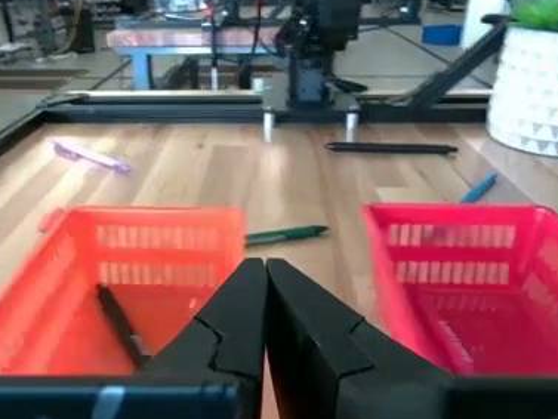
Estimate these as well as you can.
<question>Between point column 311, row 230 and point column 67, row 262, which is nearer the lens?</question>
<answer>Point column 67, row 262 is closest.</answer>
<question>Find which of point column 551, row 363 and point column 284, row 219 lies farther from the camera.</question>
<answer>I'd go with point column 284, row 219.</answer>
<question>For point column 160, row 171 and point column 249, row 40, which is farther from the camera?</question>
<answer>Point column 249, row 40, by depth.</answer>
